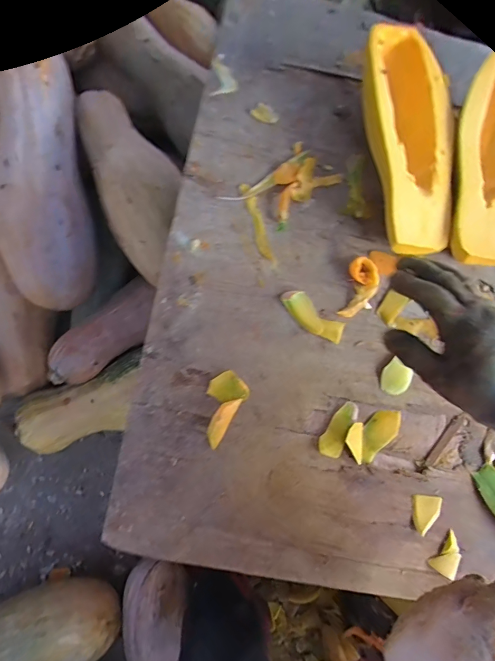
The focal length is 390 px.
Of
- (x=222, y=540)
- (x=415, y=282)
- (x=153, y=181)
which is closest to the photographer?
(x=415, y=282)

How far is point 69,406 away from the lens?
2.078 feet

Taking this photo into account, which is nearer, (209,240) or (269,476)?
(269,476)

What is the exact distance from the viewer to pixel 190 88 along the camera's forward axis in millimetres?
621

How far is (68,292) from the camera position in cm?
59.3

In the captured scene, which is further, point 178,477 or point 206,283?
point 206,283

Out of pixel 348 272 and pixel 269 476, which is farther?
pixel 348 272

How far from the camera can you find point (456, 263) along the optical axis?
0.470 meters

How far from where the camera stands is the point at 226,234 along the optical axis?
0.450m

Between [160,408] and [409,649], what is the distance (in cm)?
28.3

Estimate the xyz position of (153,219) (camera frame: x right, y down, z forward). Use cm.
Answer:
(-12.8, -15.1, 53.1)

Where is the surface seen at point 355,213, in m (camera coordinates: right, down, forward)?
(0.130, -0.140, 0.472)

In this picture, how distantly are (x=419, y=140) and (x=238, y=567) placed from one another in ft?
1.642

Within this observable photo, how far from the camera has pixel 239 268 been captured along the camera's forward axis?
441 millimetres

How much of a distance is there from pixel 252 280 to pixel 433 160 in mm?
245

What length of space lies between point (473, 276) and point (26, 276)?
1.979 feet

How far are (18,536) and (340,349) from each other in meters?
0.653

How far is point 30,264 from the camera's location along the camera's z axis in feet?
1.848

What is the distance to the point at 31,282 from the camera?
57.0 cm

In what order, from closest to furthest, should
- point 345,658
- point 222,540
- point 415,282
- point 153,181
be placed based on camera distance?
point 415,282 → point 222,540 → point 153,181 → point 345,658

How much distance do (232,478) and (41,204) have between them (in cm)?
45.4

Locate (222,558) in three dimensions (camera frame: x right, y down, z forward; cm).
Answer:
(-2.5, 22.7, 38.8)

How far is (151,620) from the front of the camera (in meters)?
0.582
